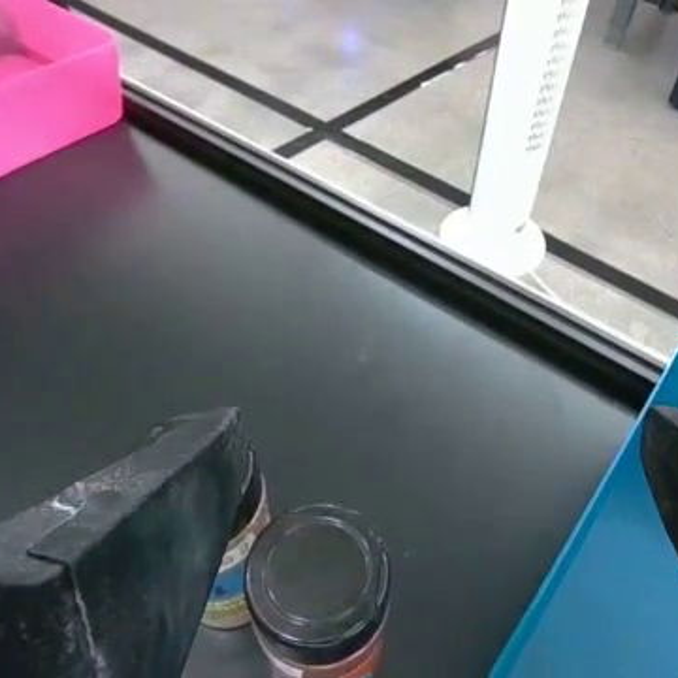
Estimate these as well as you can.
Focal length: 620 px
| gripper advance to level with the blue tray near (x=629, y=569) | 14.0 centimeters. |
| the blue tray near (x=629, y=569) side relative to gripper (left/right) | Right. |
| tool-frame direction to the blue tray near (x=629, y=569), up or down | Down. |
